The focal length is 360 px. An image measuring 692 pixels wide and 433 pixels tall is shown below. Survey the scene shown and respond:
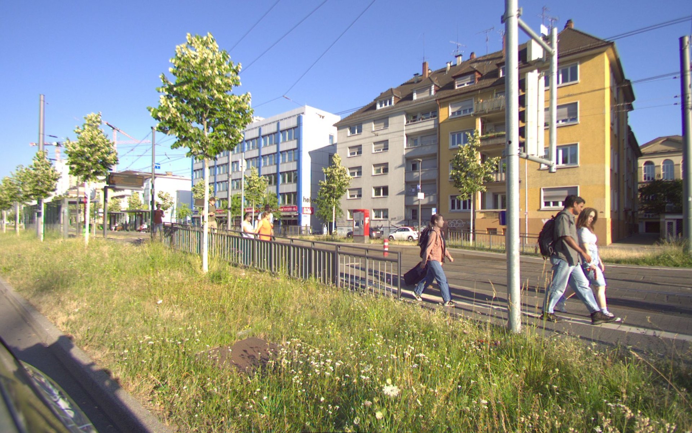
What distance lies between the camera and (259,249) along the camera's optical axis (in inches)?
345

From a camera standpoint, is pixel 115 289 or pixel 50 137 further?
pixel 50 137

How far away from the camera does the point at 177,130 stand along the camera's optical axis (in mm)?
7335

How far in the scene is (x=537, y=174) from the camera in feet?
100

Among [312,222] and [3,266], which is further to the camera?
[312,222]

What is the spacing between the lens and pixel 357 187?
154 ft

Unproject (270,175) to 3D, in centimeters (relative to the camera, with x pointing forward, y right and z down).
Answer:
(6013, -1178, -643)

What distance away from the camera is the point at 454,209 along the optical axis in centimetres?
3820

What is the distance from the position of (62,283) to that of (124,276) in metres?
1.14

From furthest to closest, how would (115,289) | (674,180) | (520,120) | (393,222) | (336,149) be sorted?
(674,180), (336,149), (393,222), (115,289), (520,120)

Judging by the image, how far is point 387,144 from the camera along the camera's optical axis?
43.9 metres

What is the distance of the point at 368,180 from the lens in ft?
151

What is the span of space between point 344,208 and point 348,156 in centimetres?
681

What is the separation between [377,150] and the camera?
45.3 metres

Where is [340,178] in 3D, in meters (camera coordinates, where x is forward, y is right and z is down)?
(25.41, -0.05, -2.52)

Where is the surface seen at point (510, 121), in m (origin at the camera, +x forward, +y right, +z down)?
(4.77, 2.26, -1.21)

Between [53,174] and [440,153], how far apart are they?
110ft

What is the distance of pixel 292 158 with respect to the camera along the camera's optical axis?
185ft

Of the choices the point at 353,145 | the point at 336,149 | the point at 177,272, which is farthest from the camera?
the point at 336,149

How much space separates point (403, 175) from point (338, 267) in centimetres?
3656

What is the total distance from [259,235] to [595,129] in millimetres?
29071

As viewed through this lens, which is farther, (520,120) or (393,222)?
(393,222)

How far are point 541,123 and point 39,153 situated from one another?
2983 cm
